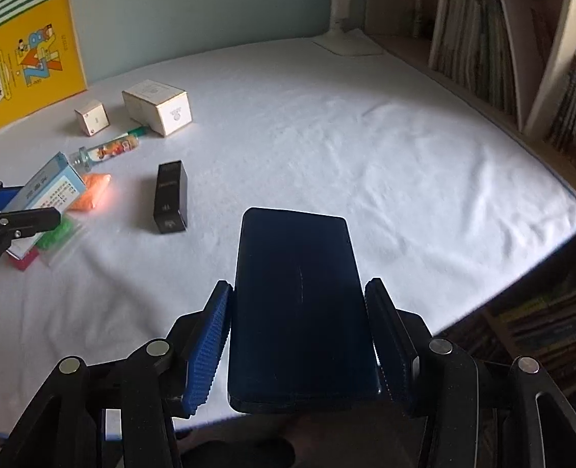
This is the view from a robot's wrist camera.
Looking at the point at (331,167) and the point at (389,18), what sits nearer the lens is the point at (331,167).
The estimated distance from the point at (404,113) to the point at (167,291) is 14.9 inches.
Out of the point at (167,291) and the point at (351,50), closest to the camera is the point at (167,291).
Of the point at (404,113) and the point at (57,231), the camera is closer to the point at (57,231).
